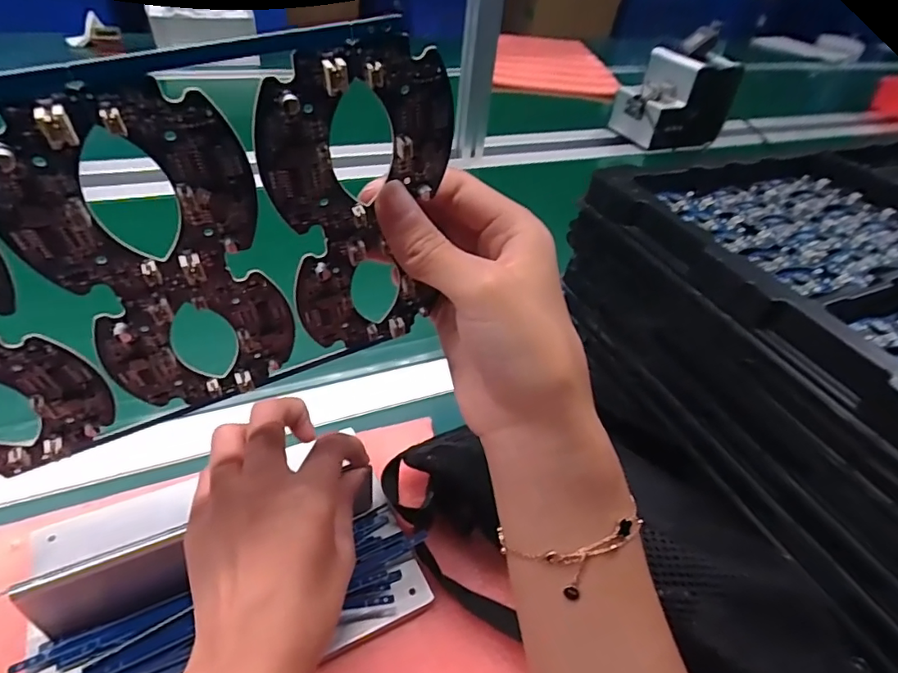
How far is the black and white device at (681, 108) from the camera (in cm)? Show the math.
Opposite edges: (687, 55), (650, 150)
Actual size ≈ 20.5 cm
Size in the image = √((687 − 650)² + (150 − 55)²) = 102 px
Focal length ≈ 520 px
Distance = focal length × actual size / size in the image = 520 × 20.5 / 102 = 104.5 cm
